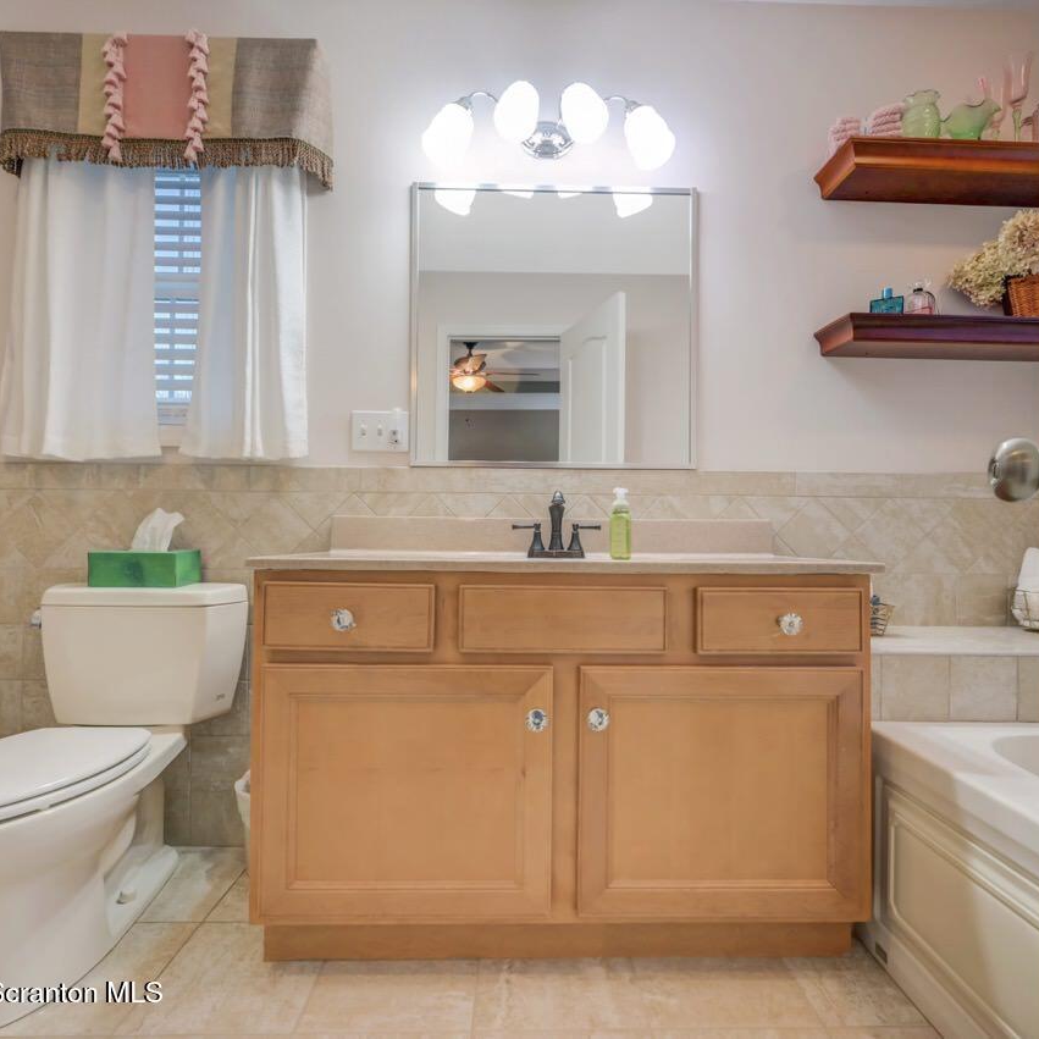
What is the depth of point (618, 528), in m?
1.490
